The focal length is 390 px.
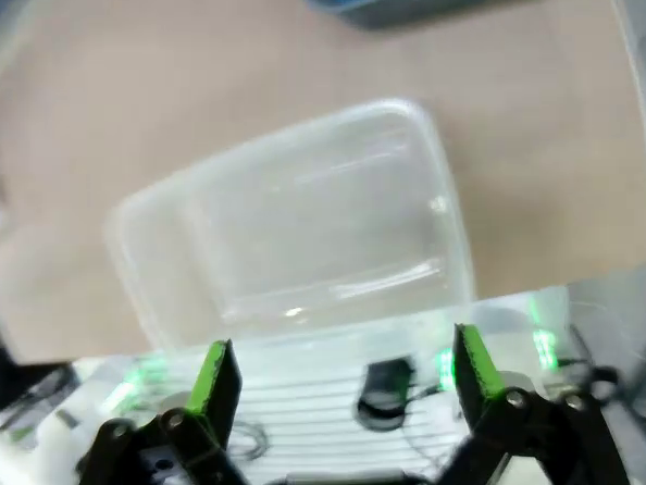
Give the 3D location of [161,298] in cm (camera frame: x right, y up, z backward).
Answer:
(-22.0, -7.5, -50.5)

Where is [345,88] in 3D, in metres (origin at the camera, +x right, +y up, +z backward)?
(0.021, 0.151, -0.367)

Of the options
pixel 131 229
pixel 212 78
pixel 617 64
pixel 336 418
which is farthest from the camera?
pixel 336 418

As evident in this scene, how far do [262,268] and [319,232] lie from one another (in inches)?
3.23

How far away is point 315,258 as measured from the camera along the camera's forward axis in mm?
428

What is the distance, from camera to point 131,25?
1.323 ft

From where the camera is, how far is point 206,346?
1.667ft

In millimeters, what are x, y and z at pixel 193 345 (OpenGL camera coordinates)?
(-180, -141, -515)

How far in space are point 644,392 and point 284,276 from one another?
5.143 ft

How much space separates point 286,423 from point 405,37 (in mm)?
672

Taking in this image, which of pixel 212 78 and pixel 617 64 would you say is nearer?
pixel 617 64

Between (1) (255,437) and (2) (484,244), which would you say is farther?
(1) (255,437)

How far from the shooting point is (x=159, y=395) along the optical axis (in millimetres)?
759

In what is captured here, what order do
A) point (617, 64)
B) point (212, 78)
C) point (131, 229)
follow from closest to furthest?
point (617, 64) → point (212, 78) → point (131, 229)

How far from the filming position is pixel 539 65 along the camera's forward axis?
30.9 centimetres

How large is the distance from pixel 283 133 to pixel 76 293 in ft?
1.44

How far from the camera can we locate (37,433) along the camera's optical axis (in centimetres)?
57.2

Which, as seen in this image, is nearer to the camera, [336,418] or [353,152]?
[353,152]

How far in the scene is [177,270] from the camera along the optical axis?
0.48m

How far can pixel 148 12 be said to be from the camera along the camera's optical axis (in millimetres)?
393

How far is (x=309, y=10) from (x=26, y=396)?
199.8cm

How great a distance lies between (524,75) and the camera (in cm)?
31.7

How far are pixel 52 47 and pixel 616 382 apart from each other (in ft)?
6.24
